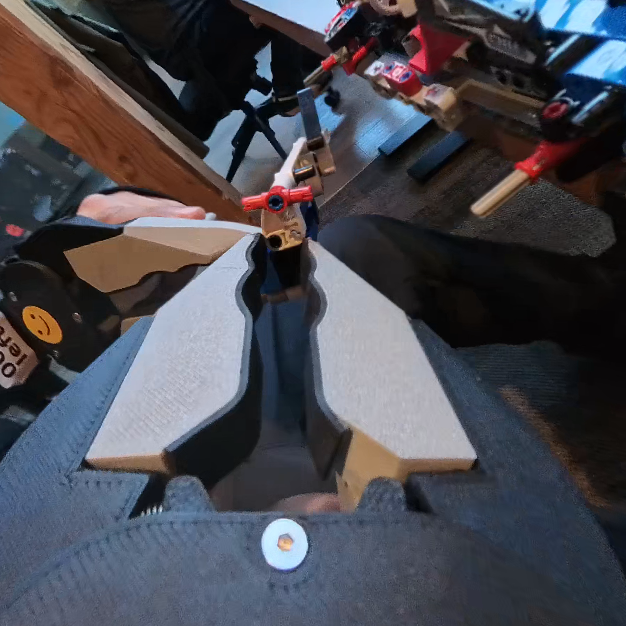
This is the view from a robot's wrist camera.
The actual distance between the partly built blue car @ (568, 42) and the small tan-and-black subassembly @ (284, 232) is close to 85 millimetres.
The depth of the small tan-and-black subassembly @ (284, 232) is 130 millimetres.
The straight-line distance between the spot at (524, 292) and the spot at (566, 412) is 320 millimetres.
